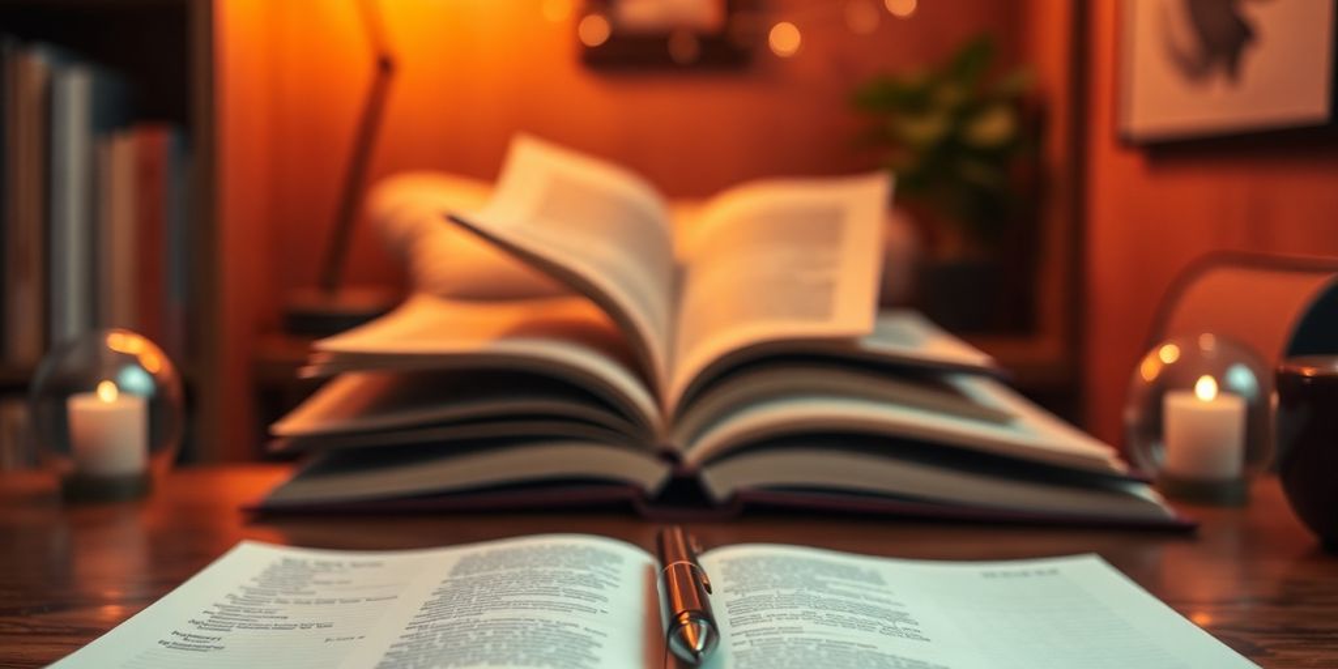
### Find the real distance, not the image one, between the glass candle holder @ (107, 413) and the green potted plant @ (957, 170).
95.1 centimeters.

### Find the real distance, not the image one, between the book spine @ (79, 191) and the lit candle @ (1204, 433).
97.3 centimeters.

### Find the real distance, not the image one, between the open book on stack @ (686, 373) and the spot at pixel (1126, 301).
72.6 centimeters.

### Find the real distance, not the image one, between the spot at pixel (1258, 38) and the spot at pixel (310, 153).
93.2 centimeters.

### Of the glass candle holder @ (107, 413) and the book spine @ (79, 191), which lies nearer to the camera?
The glass candle holder.

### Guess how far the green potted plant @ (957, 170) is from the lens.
171.2 centimeters.

